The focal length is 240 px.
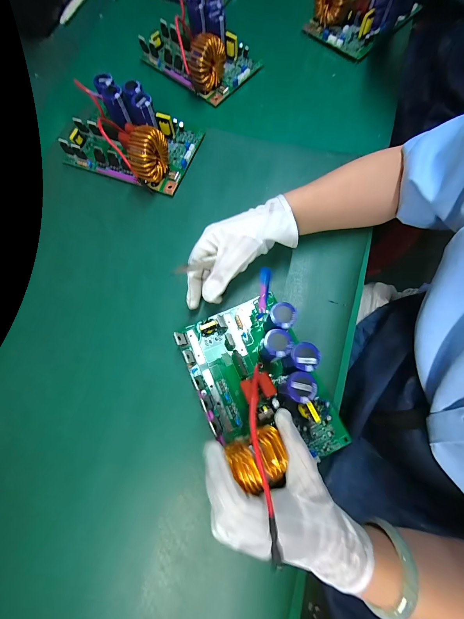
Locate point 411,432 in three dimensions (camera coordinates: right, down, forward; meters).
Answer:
(0.237, 0.163, 0.320)

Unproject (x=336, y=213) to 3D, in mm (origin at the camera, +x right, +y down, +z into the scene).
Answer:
(130, -120, 302)

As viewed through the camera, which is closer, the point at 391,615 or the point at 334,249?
the point at 391,615

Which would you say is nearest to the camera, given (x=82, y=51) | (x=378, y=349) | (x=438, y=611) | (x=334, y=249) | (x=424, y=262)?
(x=438, y=611)

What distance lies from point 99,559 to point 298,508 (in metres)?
0.41

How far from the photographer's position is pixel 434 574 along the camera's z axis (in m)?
0.22

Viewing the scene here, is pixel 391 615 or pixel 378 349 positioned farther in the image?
pixel 378 349

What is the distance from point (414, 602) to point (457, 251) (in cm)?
30.6

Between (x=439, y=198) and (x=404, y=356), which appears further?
(x=404, y=356)

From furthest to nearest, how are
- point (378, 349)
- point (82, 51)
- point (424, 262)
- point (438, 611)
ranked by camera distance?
point (424, 262), point (82, 51), point (378, 349), point (438, 611)

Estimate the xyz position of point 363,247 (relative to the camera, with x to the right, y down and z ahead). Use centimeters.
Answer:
(18.6, -8.7, 34.2)

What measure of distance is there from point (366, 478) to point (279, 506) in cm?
31.0

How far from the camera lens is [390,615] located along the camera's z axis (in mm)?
208

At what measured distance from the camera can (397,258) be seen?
34.06 inches

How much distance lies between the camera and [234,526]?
20.3 centimetres

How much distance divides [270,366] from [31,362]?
20.00 inches

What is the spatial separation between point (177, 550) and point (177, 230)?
38.1 cm

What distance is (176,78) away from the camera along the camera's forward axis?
0.43m

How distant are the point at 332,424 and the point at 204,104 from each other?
0.53 meters

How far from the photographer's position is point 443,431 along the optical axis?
251 mm

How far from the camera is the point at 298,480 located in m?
0.22

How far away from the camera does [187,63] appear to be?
0.39m

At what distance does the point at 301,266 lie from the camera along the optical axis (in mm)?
334
